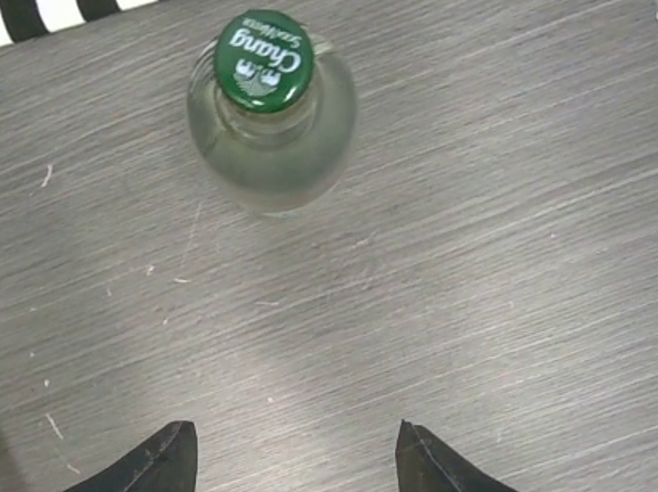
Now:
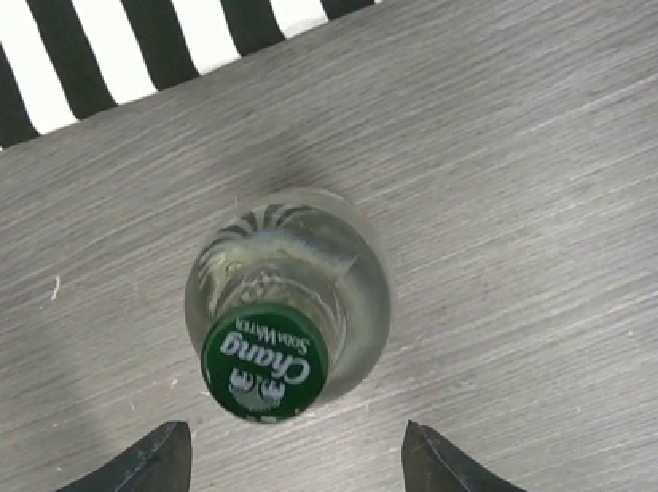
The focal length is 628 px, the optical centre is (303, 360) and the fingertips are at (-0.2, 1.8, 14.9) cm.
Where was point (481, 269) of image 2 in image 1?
[427, 173]
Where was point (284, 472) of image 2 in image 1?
[247, 360]
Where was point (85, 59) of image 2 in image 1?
out of view
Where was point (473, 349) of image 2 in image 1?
[420, 245]
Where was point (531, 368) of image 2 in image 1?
[470, 265]
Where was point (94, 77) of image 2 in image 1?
out of view
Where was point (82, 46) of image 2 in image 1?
out of view
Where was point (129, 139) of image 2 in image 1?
[126, 44]
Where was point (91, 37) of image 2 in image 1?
out of view
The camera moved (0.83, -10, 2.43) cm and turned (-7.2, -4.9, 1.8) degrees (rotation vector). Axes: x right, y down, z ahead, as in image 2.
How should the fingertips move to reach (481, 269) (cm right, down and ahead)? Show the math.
Same point in image 1: (427, 173)
Lens distortion: small
With the camera's turn undone = (427, 173) rotated by (7.2, 4.9, -1.8) degrees = (484, 73)
Shift in y = 73 - 269 = -196 px
Pixels from centre = 73 - 360 = -287 px
Depth = (focal length × move down - pixels from centre × move ahead) / shift = (628 × (-10) - (-287) × 2.43) / (-196) = (-6280 - (-697.41)) / (-196) = -5582.59 / (-196) = 28.5 cm
Right of the camera = (x - centre x) × depth / focal length = (481 - 303) × 28.5 / 628 = 8.1 cm
Down from the camera = (y - centre y) × depth / focal length = (269 - 360) × 28.5 / 628 = -4.1 cm
From the fingertips = (right, down, depth) - fingertips = (8.1, -4.1, 28.5) - (-0.2, 1.8, 14.9) = (8.3, -5.9, 13.6) cm
Would the fingertips close on that exact spot? no
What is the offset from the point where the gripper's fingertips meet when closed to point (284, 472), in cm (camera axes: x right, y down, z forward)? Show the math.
Same point in image 1: (247, 360)
Lens distortion: small
With the camera's turn undone = (247, 360) rotated by (7.2, 4.9, -1.8) degrees = (299, 282)
Shift in y = 282 - 472 = -190 px
Pixels from centre = 282 - 360 = -78 px
Depth = (focal length × move down - pixels from centre × move ahead) / shift = (628 × (-10) - (-78) × 2.43) / (-190) = (-6280 - (-189.54)) / (-190) = -6090.46 / (-190) = 32.1 cm
Right of the camera = (x - centre x) × depth / focal length = (284 - 303) × 32.1 / 628 = -1.0 cm
Down from the camera = (y - centre y) × depth / focal length = (472 - 360) × 32.1 / 628 = 5.7 cm
From the fingertips = (right, down, depth) - fingertips = (-1.0, 5.7, 32.1) - (-0.2, 1.8, 14.9) = (-0.8, 3.9, 17.2) cm
Would the fingertips close on that exact spot? no
